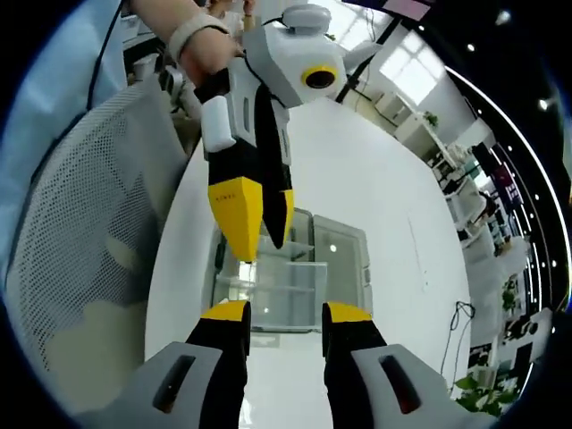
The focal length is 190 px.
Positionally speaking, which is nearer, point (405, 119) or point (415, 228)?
point (415, 228)

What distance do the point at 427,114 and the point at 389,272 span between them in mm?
4427

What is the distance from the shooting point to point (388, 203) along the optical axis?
45.8 cm

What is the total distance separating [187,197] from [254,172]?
19.1cm

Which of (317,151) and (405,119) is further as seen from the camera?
(405,119)

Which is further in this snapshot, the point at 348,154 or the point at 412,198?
the point at 412,198

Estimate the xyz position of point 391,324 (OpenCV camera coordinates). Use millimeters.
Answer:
(205, 209, 287)

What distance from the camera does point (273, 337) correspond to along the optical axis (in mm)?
171

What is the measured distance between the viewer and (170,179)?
0.25 metres

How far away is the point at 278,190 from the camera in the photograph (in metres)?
0.17

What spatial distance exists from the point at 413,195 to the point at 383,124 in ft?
12.23

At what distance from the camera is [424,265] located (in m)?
0.42

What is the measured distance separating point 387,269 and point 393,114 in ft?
16.02

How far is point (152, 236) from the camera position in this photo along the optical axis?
22.9cm

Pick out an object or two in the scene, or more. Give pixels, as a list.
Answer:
- mesh chair (80, 223)

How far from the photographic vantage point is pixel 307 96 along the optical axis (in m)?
0.13

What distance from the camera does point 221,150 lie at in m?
0.09

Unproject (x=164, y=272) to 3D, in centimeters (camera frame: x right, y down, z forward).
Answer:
(-15.1, 6.6, 19.0)
